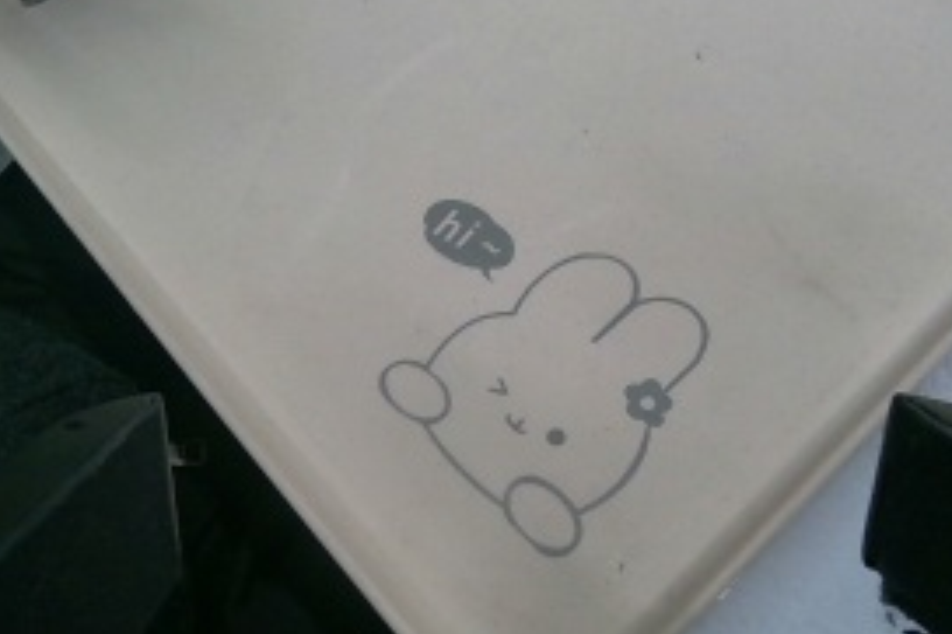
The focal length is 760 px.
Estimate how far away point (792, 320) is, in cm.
18.8
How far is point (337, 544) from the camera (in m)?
0.178
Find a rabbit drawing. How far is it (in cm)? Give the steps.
Pixel: (544, 397)
Endpoints: (462, 477), (643, 296)
Apparent span = √((643 - 462)² + (477 - 296)²) = 256 px
Real span ≈ 6.7 cm
Distance = focal length · real span / apparent span = 760 · 6.7 / 256 = 19.9 cm
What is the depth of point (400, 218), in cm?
22.8
